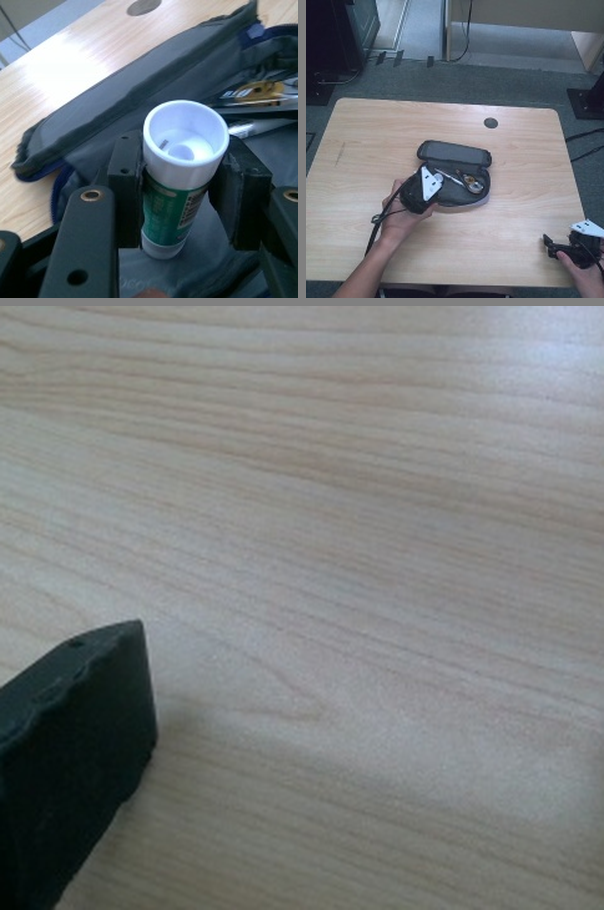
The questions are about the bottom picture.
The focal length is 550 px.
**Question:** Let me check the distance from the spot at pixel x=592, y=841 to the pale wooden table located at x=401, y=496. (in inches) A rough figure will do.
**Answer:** Roughly 3in

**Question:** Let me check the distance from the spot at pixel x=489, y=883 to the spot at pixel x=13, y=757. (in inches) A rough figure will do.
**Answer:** Roughly 3in

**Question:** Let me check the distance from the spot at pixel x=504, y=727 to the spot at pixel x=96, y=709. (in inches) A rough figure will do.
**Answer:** Roughly 3in

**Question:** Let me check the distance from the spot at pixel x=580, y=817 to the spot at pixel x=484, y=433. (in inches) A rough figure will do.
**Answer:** Roughly 3in

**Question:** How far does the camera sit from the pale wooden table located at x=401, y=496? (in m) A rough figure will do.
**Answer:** Roughly 0.12m

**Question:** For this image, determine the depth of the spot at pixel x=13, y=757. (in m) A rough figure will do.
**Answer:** Roughly 0.06m

